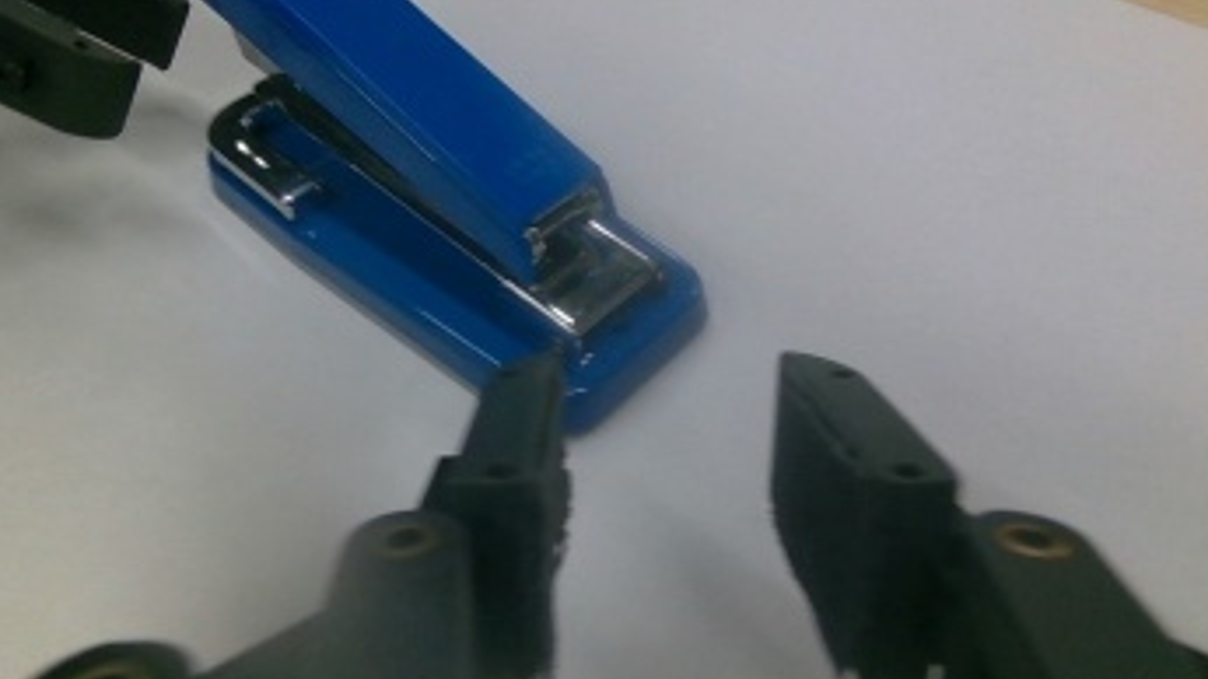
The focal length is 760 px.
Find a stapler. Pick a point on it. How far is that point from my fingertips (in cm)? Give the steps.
Where the fingertips would meet: pixel (661, 411), depth ≈ 11.2 cm
Stapler: pixel (481, 180), depth ≈ 14.0 cm
Ahead = object depth - fingertip depth = 14.0 - 11.2 = 2.8 cm
Right of the fingertips ≈ -3.1 cm
Down from the fingertips ≈ -4.1 cm
Straight-line distance = sqrt(ahead^2 + right^2 + down^2) = sqrt(2.8^2 + (-3.1)^2 + (-4.1)^2) = 5.9 cm
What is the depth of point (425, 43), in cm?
15.3
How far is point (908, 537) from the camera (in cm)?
7.3
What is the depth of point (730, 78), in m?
0.227
